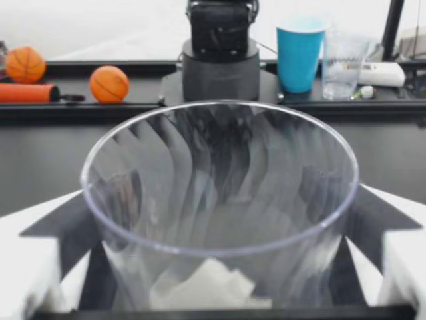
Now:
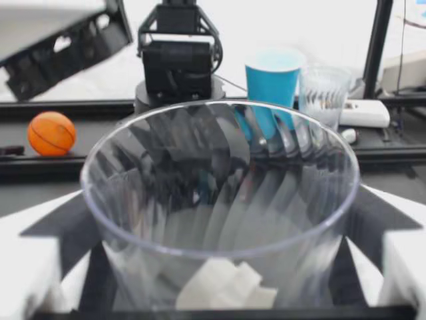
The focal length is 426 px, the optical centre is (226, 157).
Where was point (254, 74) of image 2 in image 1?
[284, 35]
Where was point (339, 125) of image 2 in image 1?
[358, 84]
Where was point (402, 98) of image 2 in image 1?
[417, 62]
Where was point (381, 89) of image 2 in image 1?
[398, 53]
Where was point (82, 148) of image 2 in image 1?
[133, 97]
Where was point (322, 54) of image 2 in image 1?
[345, 23]
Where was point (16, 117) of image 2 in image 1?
[75, 73]
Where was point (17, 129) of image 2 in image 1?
[76, 83]
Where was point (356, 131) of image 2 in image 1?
[373, 88]
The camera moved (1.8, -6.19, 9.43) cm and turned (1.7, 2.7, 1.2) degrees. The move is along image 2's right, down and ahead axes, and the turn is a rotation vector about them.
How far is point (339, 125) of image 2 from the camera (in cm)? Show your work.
Match in image 1: (358, 84)
Lens distortion: small
Corrected for the turn = (358, 84) rotated by (-1.7, -2.7, -1.2) degrees = (334, 95)
Disparity in y = 95 − 125 = -30 px
Pixels from centre = 95 − 157 = -62 px
Depth = (focal length × move down − pixels from centre × move ahead) ÷ disparity = (426 × (-6.19) − (-62) × 9.43) ÷ (-30) = (-2636.94 − (-584.66)) ÷ (-30) = -2052.28 ÷ (-30) = 68.4 cm
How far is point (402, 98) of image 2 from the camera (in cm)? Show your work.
Match in image 1: (417, 62)
Lens distortion: small
Corrected for the turn = (417, 62) rotated by (-1.7, -2.7, -1.2) degrees = (390, 73)
Disparity in y = 73 − 98 = -25 px
Pixels from centre = 73 − 157 = -84 px
Depth = (focal length × move down − pixels from centre × move ahead) ÷ disparity = (426 × (-6.19) − (-84) × 9.43) ÷ (-25) = (-2636.94 − (-792.12)) ÷ (-25) = -1844.82 ÷ (-25) = 73.8 cm
